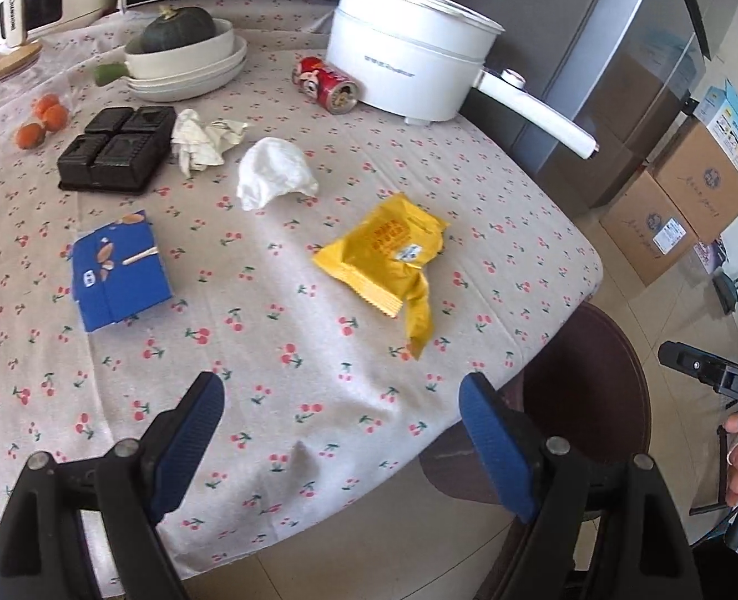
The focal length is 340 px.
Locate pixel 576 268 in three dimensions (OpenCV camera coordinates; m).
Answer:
(0.246, -0.034, 0.349)

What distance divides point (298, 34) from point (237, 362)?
0.55m

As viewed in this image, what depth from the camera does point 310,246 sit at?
0.837ft

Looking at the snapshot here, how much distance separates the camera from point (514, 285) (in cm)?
30.1

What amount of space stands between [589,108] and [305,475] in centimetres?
62.8

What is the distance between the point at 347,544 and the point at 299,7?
0.86 meters

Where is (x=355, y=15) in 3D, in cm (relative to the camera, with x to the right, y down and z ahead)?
(-0.8, -34.6, 31.1)

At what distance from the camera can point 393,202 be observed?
0.932 feet

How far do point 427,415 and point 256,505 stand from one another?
121 mm

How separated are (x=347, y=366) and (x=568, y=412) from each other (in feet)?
1.43

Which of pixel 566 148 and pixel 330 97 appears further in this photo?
pixel 566 148

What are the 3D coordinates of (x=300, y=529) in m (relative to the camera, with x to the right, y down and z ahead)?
(-0.048, 0.176, 0.214)

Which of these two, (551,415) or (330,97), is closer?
(330,97)

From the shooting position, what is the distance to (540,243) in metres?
0.35

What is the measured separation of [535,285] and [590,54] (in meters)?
0.41

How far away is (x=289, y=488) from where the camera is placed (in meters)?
0.18

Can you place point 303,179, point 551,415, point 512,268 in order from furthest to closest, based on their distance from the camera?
point 551,415 > point 512,268 > point 303,179

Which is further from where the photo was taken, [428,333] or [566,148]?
[566,148]

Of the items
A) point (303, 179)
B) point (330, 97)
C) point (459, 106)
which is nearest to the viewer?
point (303, 179)

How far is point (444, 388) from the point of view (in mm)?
224

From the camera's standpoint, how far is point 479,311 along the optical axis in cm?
26.9

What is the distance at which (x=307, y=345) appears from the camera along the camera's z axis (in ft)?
0.75

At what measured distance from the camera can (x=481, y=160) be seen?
41.9cm
